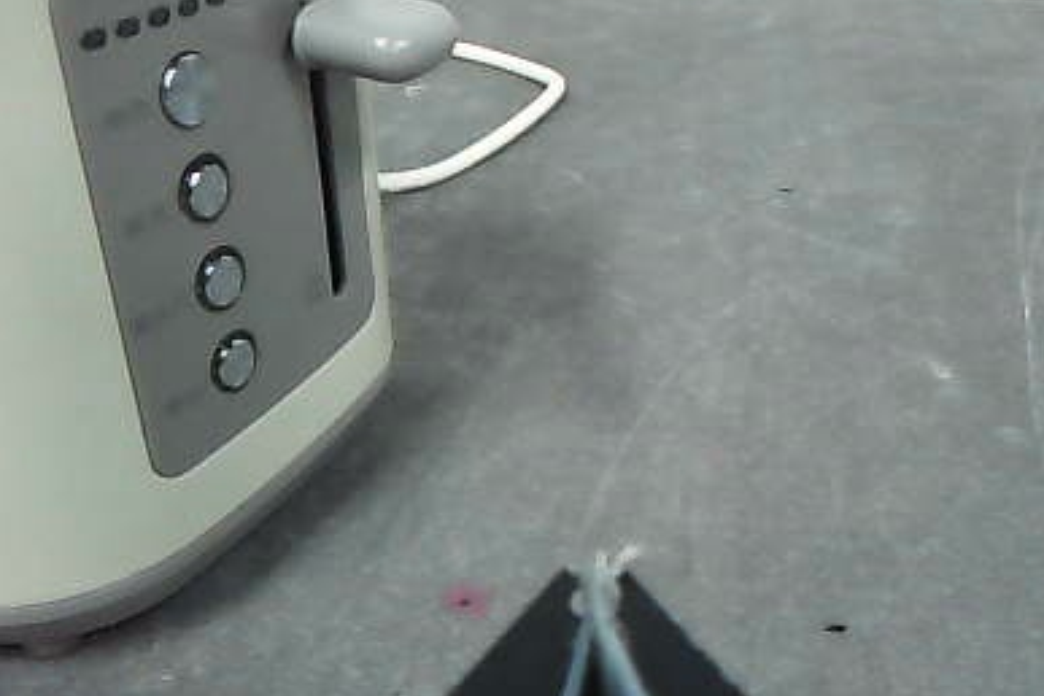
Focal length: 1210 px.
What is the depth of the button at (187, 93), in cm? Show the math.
Real size ≈ 1.4 cm
Opposite edges: (187, 52), (187, 128)
Size in the image = 128 − 52 = 76 px
Distance from the camera = focal length × real size / size in the image = 1210 × 1.4 / 76 = 22.3 cm
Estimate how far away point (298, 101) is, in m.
0.27
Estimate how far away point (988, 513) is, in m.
0.33
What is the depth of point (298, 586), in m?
0.30
